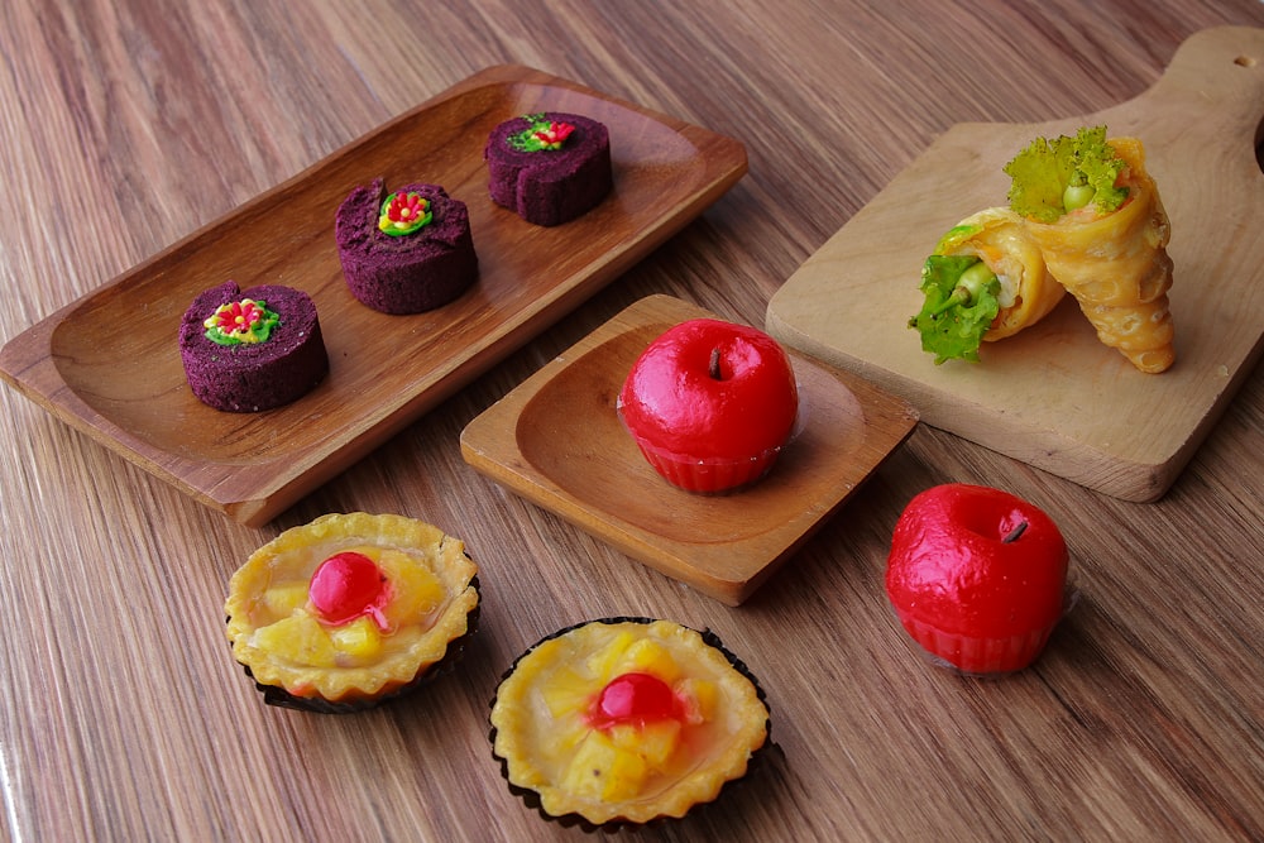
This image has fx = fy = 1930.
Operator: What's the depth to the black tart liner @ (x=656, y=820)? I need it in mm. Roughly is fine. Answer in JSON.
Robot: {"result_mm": 511}
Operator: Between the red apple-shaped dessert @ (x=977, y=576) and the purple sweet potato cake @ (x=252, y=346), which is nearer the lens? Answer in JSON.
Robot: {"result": "red apple-shaped dessert"}
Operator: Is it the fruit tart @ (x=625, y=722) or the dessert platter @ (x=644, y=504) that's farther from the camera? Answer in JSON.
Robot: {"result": "dessert platter"}
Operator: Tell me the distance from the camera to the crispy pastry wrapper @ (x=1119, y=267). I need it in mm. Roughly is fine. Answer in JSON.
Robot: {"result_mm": 598}
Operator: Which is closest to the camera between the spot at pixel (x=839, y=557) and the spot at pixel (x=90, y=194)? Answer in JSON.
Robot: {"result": "spot at pixel (x=839, y=557)"}
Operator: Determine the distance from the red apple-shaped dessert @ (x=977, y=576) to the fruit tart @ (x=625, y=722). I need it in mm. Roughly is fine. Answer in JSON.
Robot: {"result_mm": 108}
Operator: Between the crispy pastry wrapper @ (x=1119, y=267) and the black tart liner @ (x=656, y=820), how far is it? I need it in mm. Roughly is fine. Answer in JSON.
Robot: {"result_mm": 228}
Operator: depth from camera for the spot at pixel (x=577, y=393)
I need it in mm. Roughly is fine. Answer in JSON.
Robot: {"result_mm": 636}
